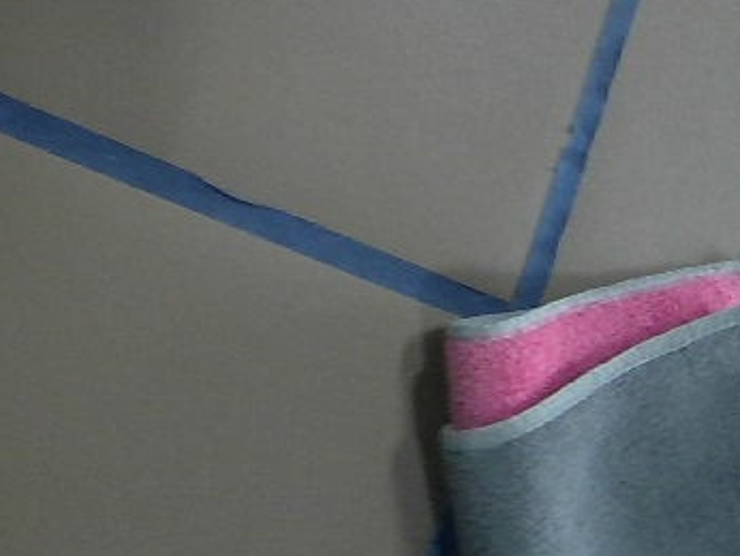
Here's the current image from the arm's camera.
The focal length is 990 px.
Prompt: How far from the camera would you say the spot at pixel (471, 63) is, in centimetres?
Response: ~31.3 cm.

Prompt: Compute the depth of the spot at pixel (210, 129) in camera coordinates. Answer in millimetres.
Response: ~283 mm.

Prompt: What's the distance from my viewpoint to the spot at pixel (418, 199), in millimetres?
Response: ~311 mm.

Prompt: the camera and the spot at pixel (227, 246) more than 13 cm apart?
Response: Yes.

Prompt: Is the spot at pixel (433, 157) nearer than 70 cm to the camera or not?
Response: Yes.

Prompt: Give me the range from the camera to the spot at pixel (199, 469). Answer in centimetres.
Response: ~29.0 cm.

